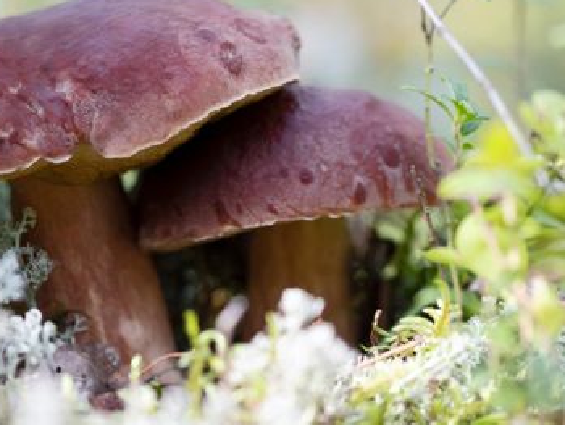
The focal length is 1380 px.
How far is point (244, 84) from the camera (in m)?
0.40
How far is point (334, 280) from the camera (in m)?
0.48
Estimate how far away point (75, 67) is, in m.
0.40
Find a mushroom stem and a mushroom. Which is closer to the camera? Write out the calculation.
Mushroom stem: pixel (97, 265), depth ≈ 45.9 cm
Mushroom: pixel (63, 128), depth ≈ 39.1 cm
Comparison: 39.1 < 45.9
Closer to the camera: mushroom
